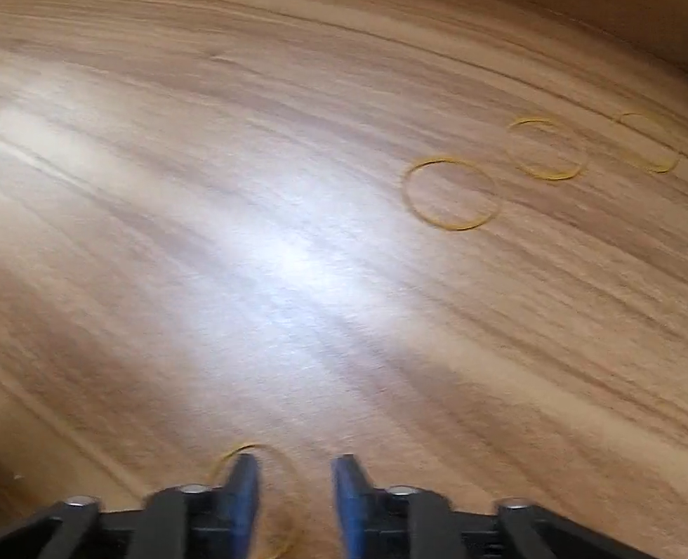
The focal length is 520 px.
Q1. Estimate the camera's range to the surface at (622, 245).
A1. approximately 23cm

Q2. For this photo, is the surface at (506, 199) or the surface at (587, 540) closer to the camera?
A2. the surface at (587, 540)

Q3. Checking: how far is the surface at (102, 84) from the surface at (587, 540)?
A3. approximately 36cm

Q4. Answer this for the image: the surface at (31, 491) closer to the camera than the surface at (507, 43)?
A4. yes

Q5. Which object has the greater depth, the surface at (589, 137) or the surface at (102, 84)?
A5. the surface at (102, 84)

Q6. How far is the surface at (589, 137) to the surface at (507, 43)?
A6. approximately 9cm

